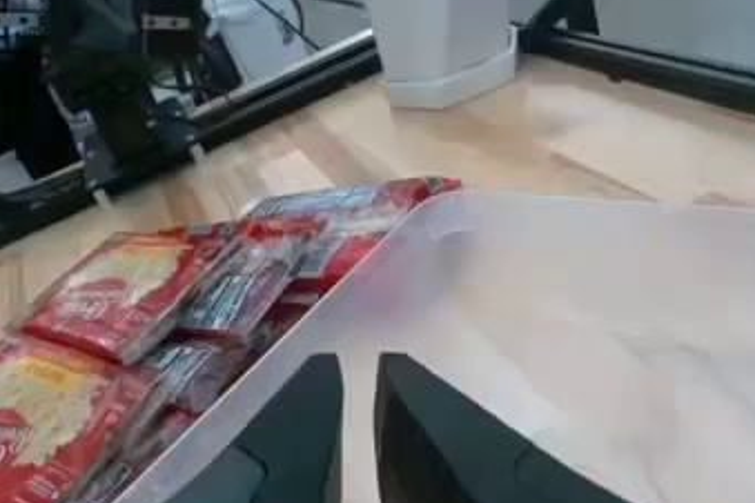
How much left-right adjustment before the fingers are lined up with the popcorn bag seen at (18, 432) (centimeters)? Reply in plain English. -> It comes to 14.7 centimetres left.
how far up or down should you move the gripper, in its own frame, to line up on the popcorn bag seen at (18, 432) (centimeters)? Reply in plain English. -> Estimate: 15.2 centimetres down.
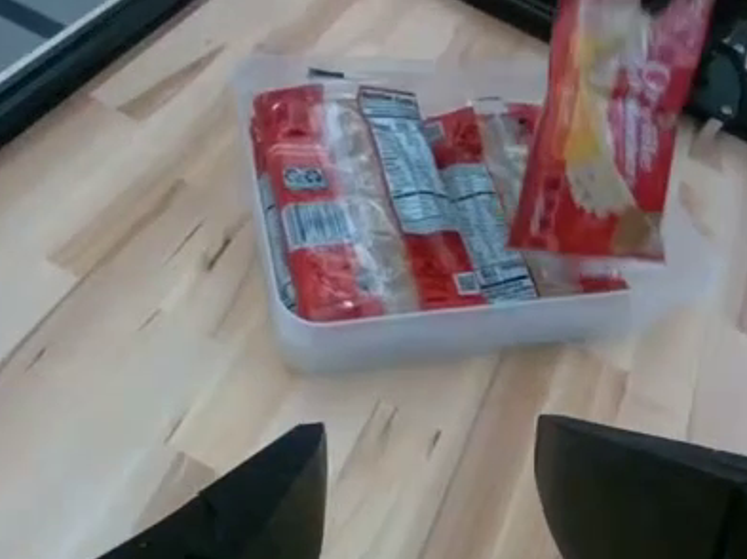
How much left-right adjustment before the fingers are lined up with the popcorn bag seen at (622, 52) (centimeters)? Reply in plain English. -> It comes to 12.1 centimetres right.
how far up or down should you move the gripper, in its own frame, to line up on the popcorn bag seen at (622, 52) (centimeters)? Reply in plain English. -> Estimate: 8.8 centimetres up.
